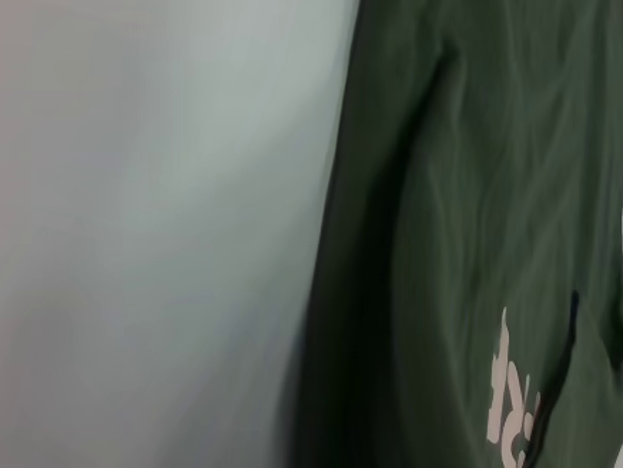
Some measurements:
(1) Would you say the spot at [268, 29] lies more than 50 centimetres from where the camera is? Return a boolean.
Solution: false
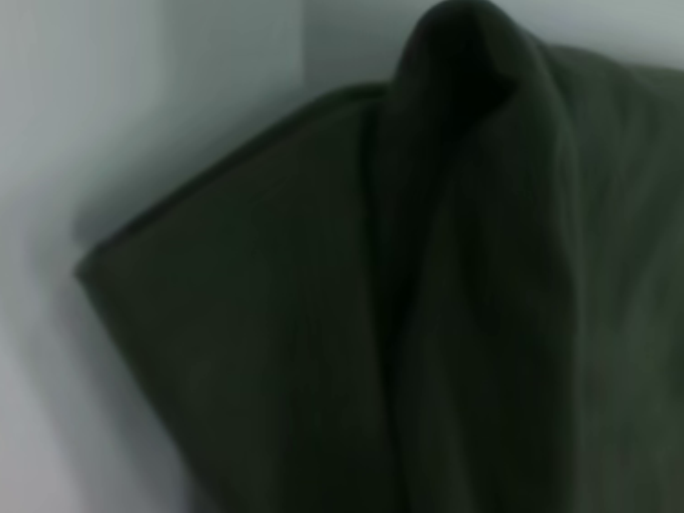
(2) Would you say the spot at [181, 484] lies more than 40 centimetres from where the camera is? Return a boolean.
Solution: false
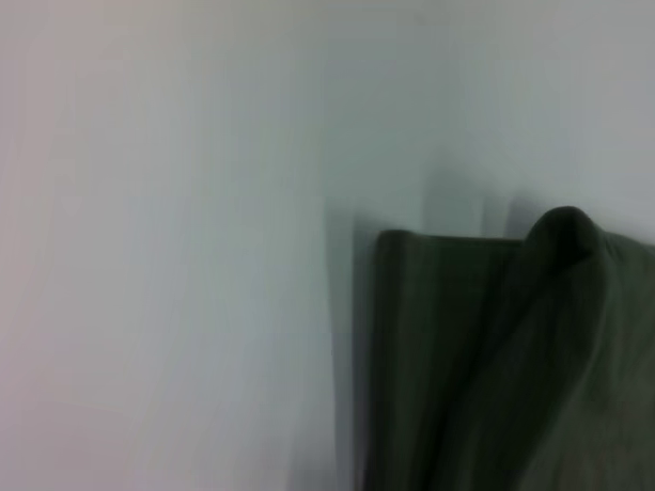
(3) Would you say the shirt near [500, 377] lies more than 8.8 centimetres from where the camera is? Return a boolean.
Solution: true
